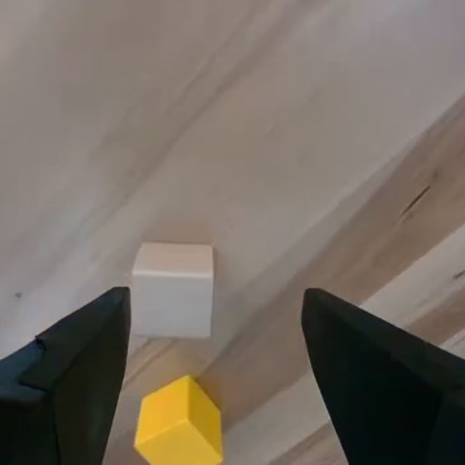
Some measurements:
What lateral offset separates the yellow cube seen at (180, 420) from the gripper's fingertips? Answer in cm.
1.3 cm left
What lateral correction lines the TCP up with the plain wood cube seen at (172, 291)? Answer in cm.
1.5 cm left
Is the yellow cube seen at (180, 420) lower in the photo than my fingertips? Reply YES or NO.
YES
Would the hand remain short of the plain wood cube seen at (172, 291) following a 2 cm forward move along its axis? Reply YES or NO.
YES
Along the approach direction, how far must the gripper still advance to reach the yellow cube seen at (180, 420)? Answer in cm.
4.5 cm
